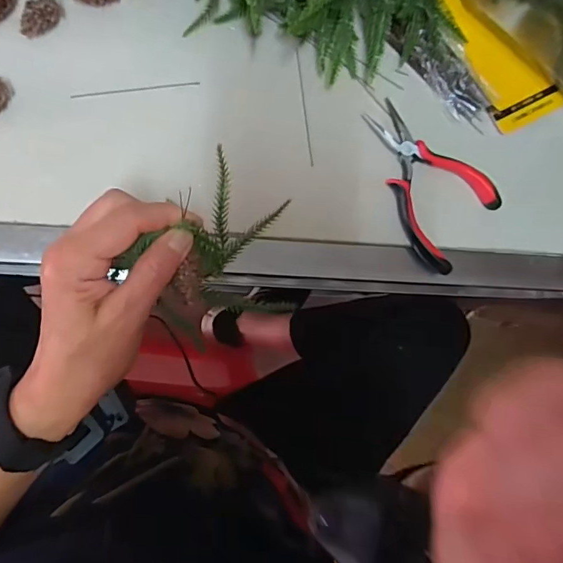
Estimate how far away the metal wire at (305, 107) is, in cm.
37.6
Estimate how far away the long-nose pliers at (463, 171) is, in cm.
37.1
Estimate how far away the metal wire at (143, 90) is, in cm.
35.7
